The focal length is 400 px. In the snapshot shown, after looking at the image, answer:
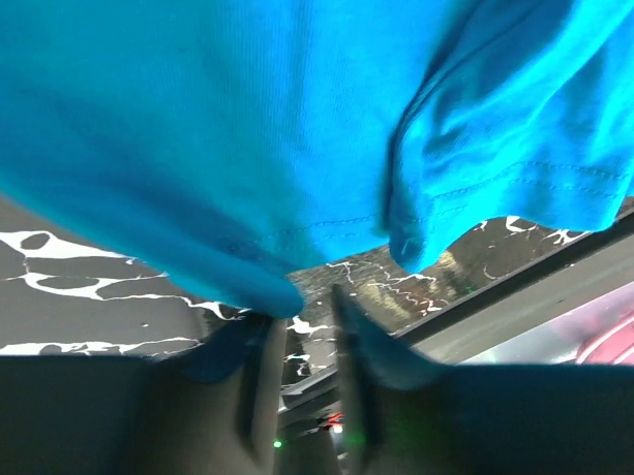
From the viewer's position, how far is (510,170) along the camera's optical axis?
118 mm

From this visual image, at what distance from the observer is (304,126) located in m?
0.09

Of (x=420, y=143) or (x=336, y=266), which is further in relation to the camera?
(x=336, y=266)

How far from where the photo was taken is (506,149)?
108 millimetres

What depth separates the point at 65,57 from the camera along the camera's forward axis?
63mm

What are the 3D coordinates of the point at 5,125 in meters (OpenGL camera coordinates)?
(-0.053, 0.019, -0.068)

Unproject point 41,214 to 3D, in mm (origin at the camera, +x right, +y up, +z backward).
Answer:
(-61, 5, -88)

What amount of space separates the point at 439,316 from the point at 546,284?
0.07 meters

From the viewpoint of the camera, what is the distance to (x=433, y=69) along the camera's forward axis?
0.09 meters

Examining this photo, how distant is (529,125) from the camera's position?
10.1cm

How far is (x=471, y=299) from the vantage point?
25.7cm

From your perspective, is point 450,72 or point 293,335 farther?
point 293,335

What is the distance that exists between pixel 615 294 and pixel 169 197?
0.40 metres

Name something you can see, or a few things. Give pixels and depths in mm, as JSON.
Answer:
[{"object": "cloth hem", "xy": [281, 246], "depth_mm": 118}]

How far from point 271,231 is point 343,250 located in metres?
0.03

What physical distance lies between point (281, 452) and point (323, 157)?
292mm

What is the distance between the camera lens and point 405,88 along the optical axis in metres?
0.09

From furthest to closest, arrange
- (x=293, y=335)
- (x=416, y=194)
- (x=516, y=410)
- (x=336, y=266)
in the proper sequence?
(x=293, y=335), (x=336, y=266), (x=416, y=194), (x=516, y=410)
